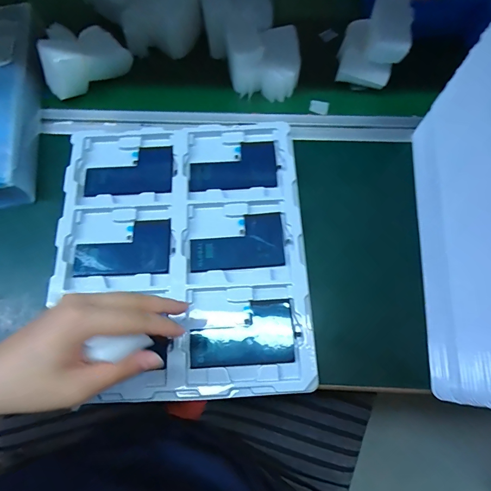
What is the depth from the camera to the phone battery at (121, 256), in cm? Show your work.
Opposite edges: (75, 251), (169, 246)
Physical size across the view ≈ 11.1 cm
Apparent size = √((169 - 75)² + (251 - 246)²) = 94 px
Focal length ≈ 330 px
Depth = focal length · physical size / apparent size = 330 · 11.1 / 94 = 39.0 cm
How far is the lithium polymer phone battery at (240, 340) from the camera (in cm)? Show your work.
Opposite edges: (189, 337), (293, 331)
Physical size across the view ≈ 11.1 cm
Apparent size = √((293 - 189)² + (337 - 331)²) = 104 px
Depth = focal length · physical size / apparent size = 330 · 11.1 / 104 = 35.2 cm
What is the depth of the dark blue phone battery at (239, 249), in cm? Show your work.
Opposite edges: (190, 247), (283, 239)
Physical size across the view ≈ 10.9 cm
Apparent size = √((283 - 190)² + (247 - 239)²) = 93 px
Depth = focal length · physical size / apparent size = 330 · 10.9 / 93 = 38.7 cm
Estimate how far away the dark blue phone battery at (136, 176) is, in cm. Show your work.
Opposite edges: (86, 174), (172, 169)
Physical size across the view ≈ 11.0 cm
Apparent size = √((172 - 86)² + (174 - 169)²) = 86 px
Depth = focal length · physical size / apparent size = 330 · 11.0 / 86 = 42.2 cm
